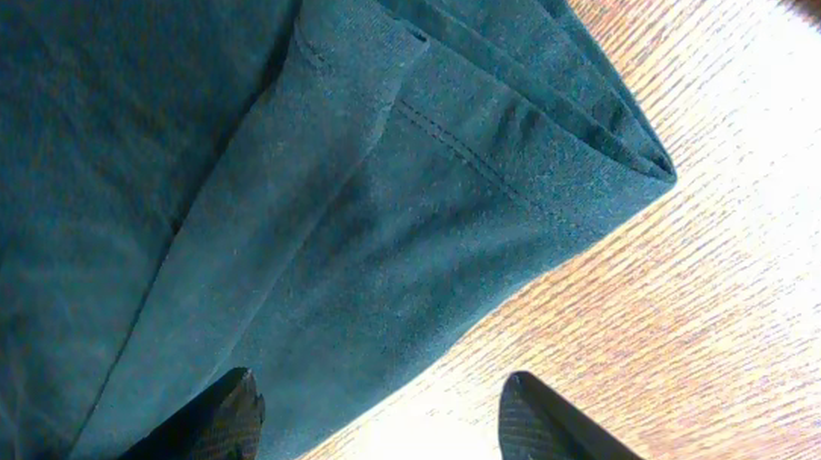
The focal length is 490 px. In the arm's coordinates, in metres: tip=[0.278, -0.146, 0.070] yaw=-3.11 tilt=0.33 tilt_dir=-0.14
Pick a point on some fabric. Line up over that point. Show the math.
Fabric: at (264, 149)
Where the gripper would land: (452, 242)
Gap right in the image ≈ -0.067 m
Gap up in the image ≈ 0.026 m
Image right, in the arm's axes = (cos(yaw), sin(yaw)) = (cos(-3.11), sin(-3.11)) = (-1.000, -0.032)
Image up, in the arm's axes = (-sin(yaw), cos(yaw)) = (0.032, -1.000)
Move = gap right × image right + gap up × image up = -0.067 × (-1.000, -0.032) + 0.026 × (0.032, -1.000) = (0.068, -0.024) m
Target = tip + move = (0.278, -0.146) + (0.068, -0.024) = (0.346, -0.170) m
Length of the move = √(0.068² + (-0.024)²) = 0.072 m
Lined up before the move (within 0.02 m)? 0.072 ≥ 0.02, so no
